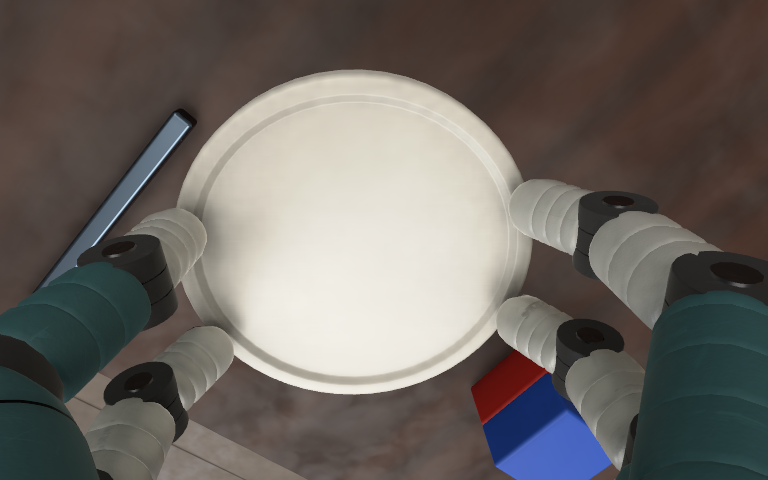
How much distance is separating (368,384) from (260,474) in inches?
62.22

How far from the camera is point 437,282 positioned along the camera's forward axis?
146 millimetres

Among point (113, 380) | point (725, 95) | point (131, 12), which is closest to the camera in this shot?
point (113, 380)

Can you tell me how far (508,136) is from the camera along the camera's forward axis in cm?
22.9

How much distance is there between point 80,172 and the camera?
0.224 metres

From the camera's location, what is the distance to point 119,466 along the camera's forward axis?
9.7 cm

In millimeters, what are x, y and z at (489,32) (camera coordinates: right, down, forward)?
(46, -91, 209)

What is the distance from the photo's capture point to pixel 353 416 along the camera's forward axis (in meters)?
0.301

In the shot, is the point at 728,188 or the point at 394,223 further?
the point at 728,188

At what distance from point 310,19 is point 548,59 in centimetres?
10.7

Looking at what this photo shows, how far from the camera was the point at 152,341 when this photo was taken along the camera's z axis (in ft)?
0.876

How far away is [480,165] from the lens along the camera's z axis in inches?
5.14

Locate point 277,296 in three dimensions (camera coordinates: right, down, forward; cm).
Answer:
(-3.2, 1.7, 14.4)

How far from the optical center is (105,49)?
7.97 inches

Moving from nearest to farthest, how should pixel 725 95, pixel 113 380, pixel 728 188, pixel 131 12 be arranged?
pixel 113 380 → pixel 131 12 → pixel 725 95 → pixel 728 188

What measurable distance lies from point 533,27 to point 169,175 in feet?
0.593

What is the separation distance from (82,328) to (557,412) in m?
0.216

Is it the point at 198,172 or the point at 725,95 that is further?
the point at 725,95

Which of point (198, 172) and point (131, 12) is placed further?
point (131, 12)

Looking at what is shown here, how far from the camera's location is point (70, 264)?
23.3 cm

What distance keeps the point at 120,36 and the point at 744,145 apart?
0.298m

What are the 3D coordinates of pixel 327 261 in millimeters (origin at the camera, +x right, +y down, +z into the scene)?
(-17, 6, 140)

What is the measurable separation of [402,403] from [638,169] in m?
0.190
